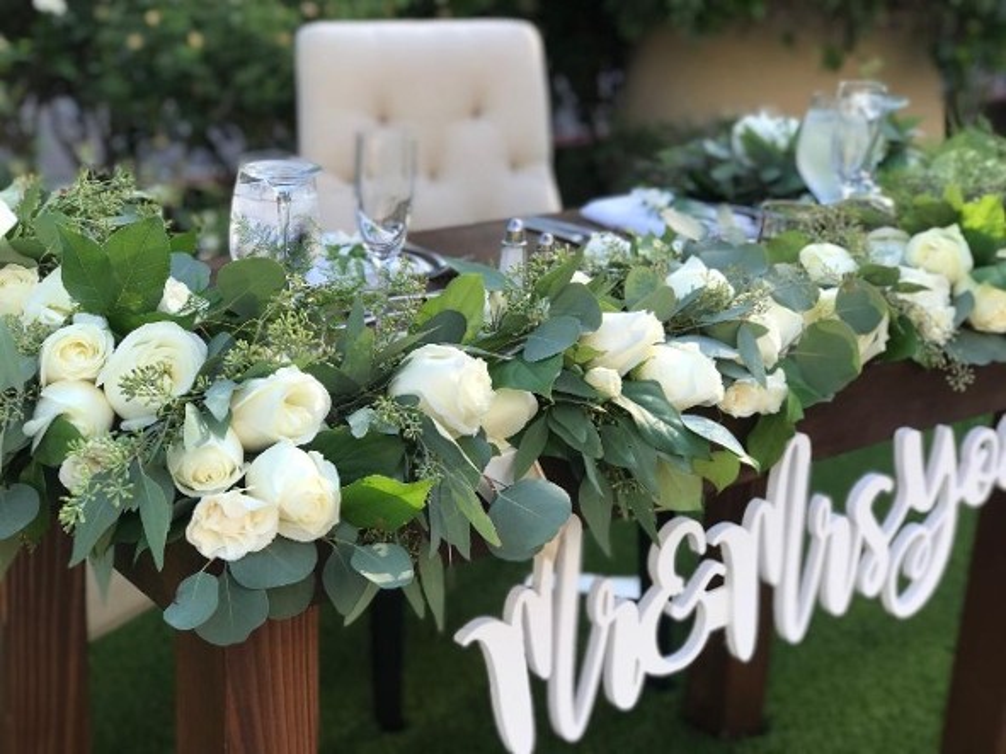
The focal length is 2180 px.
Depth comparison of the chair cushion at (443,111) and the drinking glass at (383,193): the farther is the chair cushion.
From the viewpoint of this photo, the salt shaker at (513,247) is 2.67m away.
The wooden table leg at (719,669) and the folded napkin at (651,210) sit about 0.77m from each other.
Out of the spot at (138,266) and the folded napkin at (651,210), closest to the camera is the spot at (138,266).
